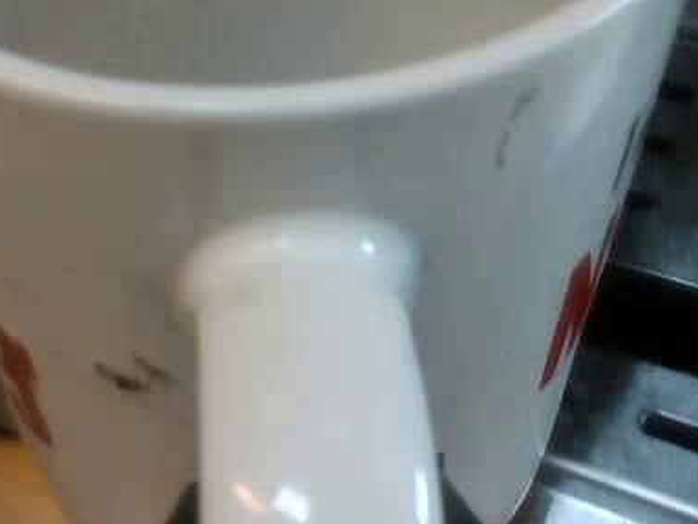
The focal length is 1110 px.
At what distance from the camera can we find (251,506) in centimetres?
7.9

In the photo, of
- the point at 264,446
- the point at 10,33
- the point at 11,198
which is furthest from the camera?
the point at 10,33

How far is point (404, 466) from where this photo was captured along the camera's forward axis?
0.082 m

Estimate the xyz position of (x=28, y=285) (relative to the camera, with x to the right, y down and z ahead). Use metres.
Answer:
(-0.033, 0.002, 0.113)

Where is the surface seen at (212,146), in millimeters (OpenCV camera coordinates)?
(-11, -9, 92)

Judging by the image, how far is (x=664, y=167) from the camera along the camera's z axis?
22.8 centimetres

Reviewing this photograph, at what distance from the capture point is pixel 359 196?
0.098 metres

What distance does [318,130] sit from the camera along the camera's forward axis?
92 millimetres

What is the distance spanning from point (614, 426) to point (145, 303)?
109mm

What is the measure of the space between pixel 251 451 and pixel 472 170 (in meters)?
0.037

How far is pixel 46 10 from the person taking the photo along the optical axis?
0.515 ft

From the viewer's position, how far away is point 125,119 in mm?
90

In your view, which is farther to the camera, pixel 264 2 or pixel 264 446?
pixel 264 2

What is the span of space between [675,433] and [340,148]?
119mm

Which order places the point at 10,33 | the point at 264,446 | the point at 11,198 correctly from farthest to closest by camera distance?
the point at 10,33, the point at 11,198, the point at 264,446

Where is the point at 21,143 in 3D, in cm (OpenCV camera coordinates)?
(-2.8, -1.0, 9.6)

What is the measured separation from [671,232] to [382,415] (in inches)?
5.74

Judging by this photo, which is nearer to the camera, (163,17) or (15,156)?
(15,156)

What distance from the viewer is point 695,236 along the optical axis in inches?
8.50

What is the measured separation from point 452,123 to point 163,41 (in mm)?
86

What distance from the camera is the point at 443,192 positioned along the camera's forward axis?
103mm

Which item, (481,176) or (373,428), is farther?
(481,176)
